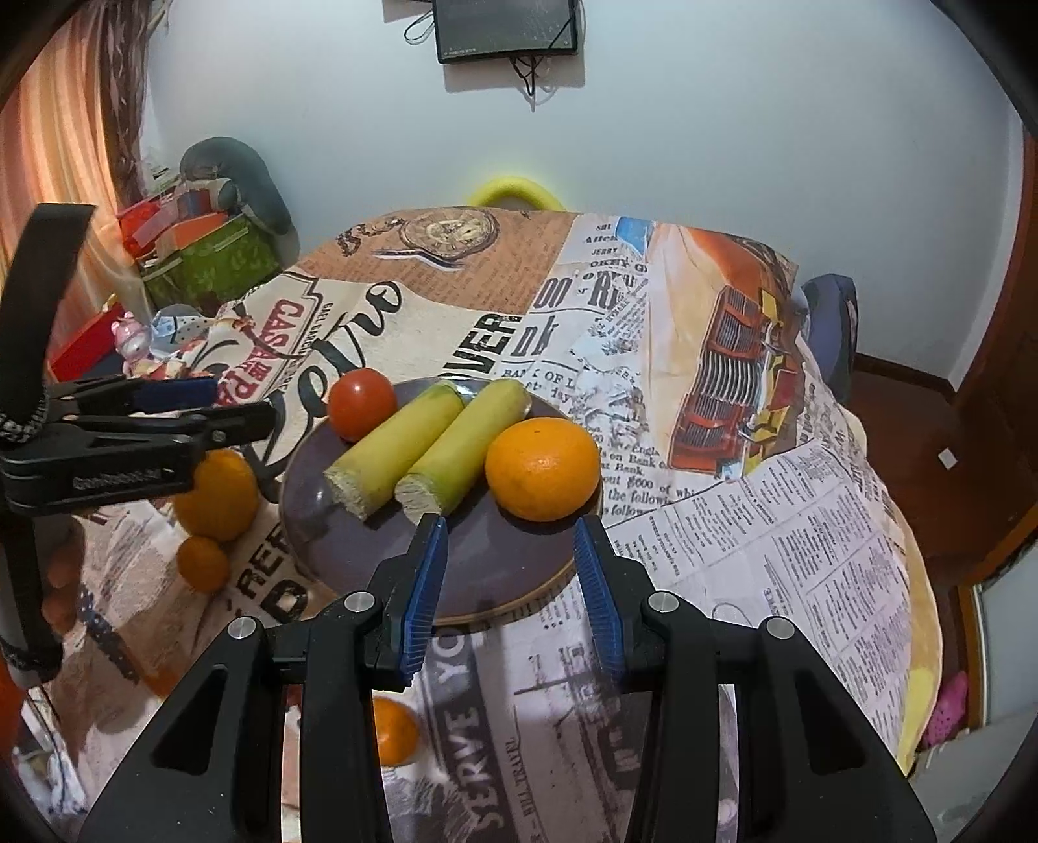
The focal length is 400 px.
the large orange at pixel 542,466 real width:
0.06 m.
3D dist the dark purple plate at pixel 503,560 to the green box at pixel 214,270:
1.47 m.
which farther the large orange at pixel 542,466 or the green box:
The green box.
